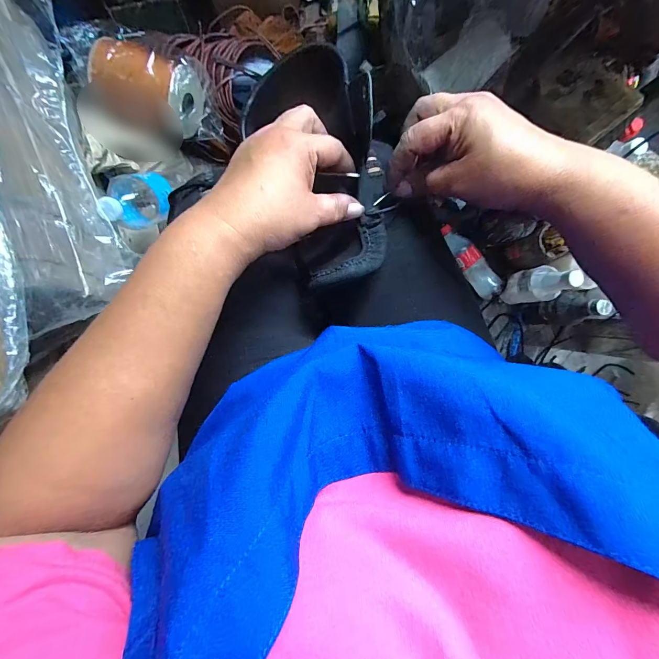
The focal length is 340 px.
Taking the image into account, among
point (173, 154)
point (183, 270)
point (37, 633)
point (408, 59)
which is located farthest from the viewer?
point (173, 154)

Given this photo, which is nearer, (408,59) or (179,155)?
(408,59)

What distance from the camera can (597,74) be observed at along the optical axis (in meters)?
0.45

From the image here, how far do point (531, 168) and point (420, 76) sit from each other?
0.931 ft

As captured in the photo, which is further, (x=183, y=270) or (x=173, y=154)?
(x=173, y=154)

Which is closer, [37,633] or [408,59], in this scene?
[37,633]

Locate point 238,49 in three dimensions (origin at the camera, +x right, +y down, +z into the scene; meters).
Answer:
(-0.163, -0.500, 0.603)

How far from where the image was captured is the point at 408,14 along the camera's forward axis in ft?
1.27

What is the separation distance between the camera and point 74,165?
436 millimetres

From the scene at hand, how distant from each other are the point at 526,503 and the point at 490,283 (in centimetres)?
67.3

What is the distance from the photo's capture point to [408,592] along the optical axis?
13.3 centimetres

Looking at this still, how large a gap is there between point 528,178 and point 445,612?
244 mm

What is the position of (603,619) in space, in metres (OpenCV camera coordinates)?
(0.089, 0.095, 0.110)

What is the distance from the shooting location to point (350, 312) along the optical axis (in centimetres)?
31.5

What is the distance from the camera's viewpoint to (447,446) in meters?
0.15

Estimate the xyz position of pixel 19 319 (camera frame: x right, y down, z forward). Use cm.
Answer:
(-27.0, -0.9, 29.4)

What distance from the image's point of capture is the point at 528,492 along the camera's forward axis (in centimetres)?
12.8

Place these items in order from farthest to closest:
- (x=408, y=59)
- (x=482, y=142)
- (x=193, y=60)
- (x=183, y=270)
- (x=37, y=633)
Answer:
(x=193, y=60) > (x=408, y=59) > (x=482, y=142) > (x=183, y=270) > (x=37, y=633)

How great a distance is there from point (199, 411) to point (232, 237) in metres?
0.14

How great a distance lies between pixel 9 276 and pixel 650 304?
1.611ft

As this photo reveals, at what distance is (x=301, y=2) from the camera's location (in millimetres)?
664

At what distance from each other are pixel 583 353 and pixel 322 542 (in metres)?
0.89

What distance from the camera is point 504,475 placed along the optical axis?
135 mm
